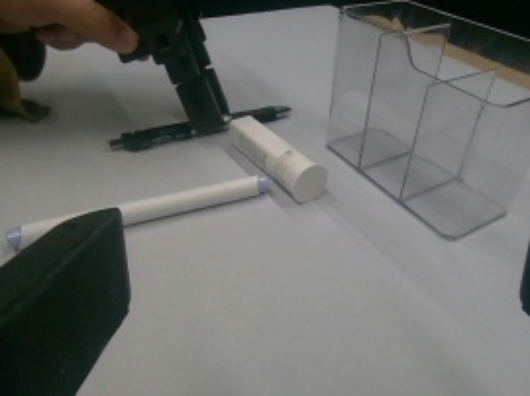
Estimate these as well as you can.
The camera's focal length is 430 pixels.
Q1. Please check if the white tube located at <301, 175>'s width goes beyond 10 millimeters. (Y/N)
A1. Y.

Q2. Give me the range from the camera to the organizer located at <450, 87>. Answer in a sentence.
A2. The range from the camera to the organizer located at <450, 87> is 213 millimeters.

